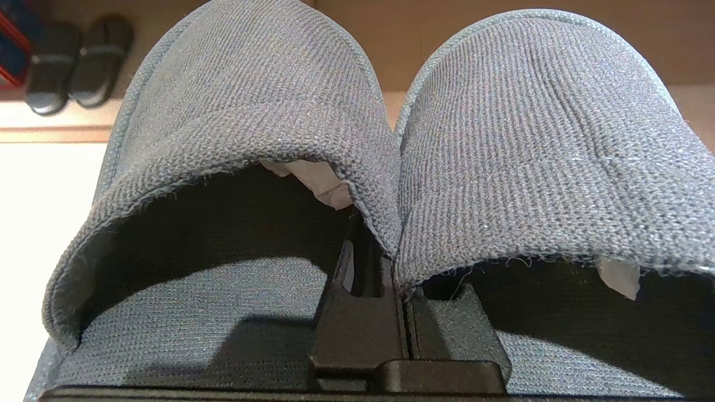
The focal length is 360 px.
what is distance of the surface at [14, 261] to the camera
30.2 inches.
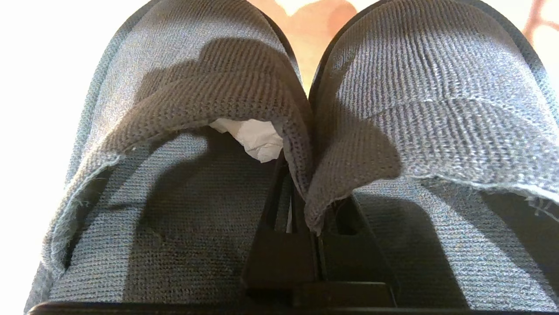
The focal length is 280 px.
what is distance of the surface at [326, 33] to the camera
14.4 inches.
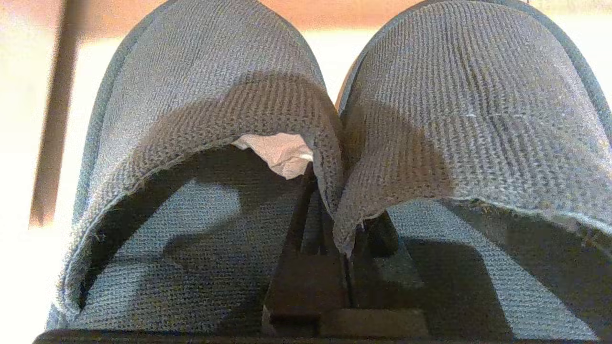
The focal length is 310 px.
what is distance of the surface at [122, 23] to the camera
8.4 inches.
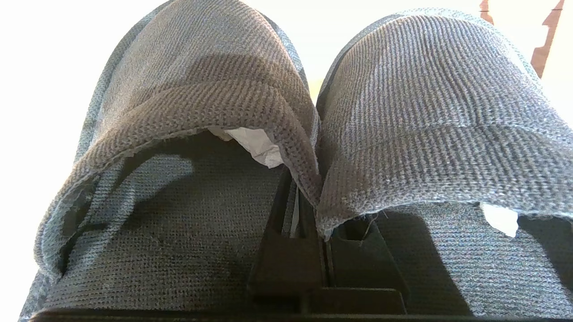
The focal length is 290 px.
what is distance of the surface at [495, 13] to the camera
15.6 inches.
